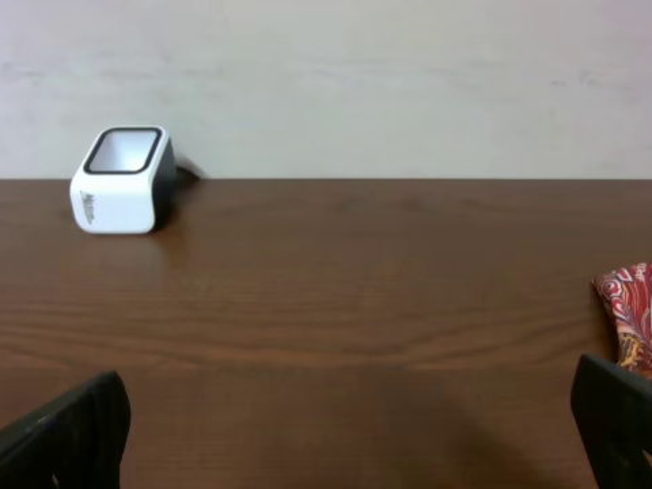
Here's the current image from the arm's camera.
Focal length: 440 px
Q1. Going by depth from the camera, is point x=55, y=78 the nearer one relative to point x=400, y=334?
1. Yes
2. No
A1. 2

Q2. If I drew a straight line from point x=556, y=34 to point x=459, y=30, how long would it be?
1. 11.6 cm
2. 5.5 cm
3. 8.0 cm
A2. 1

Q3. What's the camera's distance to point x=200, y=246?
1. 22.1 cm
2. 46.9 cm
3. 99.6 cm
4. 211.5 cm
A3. 2

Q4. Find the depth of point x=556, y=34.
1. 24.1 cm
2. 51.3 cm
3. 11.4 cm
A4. 2

